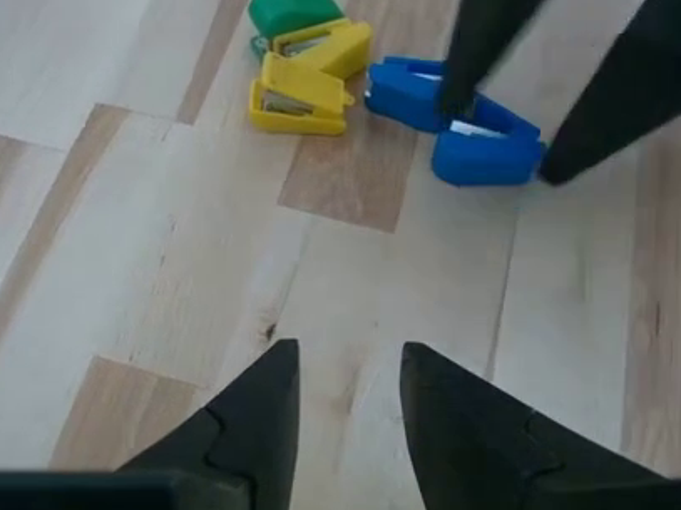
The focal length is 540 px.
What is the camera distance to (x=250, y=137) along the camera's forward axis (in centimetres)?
22.2

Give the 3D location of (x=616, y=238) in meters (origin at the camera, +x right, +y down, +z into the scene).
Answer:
(0.104, -0.006, 0.213)

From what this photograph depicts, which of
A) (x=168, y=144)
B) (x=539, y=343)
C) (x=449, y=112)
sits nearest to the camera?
(x=449, y=112)

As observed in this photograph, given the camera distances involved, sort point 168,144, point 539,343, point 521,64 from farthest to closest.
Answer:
point 521,64, point 168,144, point 539,343

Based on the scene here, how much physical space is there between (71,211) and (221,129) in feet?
0.222

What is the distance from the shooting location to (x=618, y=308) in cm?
20.2

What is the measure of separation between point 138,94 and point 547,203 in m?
0.173

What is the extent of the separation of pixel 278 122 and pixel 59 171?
0.293 ft

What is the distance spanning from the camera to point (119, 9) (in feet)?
0.804

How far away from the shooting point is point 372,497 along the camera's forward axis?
6.72 inches

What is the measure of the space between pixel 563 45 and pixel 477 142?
80 millimetres

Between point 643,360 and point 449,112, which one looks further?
point 643,360

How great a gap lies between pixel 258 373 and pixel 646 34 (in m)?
0.170

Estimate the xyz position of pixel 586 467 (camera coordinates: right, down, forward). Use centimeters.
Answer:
(2.7, 2.4, 6.2)

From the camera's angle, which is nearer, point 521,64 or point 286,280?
point 286,280

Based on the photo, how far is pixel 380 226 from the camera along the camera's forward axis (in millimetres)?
209

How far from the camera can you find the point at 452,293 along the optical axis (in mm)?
200

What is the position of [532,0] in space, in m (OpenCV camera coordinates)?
(0.050, -0.066, 0.147)

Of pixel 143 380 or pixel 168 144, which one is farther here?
pixel 168 144

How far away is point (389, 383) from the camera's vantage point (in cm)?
18.5

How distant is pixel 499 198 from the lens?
0.217 metres

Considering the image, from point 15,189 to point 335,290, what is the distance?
13.1cm

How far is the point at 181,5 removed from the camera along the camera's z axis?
9.77 inches
